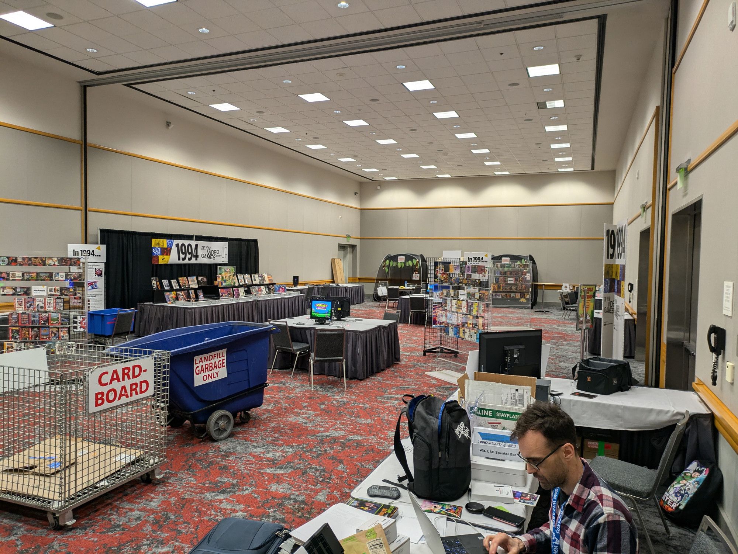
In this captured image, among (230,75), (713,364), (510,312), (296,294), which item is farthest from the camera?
(510,312)

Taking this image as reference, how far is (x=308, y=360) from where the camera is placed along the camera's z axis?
7402mm

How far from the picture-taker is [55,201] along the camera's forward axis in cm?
898

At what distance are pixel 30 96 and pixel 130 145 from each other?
7.29ft

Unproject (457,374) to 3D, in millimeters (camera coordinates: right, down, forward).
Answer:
(1262, 1389, 6859)

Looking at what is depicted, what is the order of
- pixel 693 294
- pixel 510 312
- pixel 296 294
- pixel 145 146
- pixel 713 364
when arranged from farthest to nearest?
1. pixel 510 312
2. pixel 296 294
3. pixel 145 146
4. pixel 693 294
5. pixel 713 364

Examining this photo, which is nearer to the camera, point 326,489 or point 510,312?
point 326,489

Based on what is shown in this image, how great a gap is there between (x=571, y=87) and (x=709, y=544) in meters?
9.10

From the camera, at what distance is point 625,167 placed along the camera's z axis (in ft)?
38.1

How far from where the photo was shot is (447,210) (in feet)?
66.9

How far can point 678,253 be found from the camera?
4852mm

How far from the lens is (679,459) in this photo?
329 cm

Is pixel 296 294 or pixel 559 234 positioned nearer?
pixel 296 294

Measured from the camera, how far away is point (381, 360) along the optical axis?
7.48 meters

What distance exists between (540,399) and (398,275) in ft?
53.3

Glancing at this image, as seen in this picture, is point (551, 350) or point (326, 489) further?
point (551, 350)

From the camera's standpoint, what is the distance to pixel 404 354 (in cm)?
870

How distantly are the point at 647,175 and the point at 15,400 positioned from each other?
26.5 ft

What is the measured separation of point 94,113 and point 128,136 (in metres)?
0.89

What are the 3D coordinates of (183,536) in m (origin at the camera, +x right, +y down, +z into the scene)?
(-1.15, 1.61, 2.98)

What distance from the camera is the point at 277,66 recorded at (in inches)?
323

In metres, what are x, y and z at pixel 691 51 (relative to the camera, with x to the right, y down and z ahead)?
(2.87, -2.00, 4.27)

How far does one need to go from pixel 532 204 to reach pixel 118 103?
14725mm
